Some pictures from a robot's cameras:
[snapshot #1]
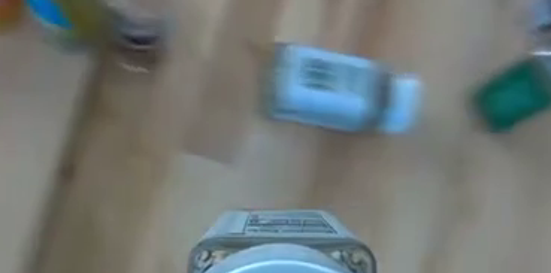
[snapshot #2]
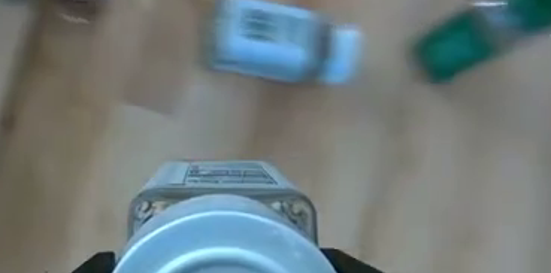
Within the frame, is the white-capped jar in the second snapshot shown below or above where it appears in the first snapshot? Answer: Above.
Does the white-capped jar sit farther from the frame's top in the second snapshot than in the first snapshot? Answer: No.
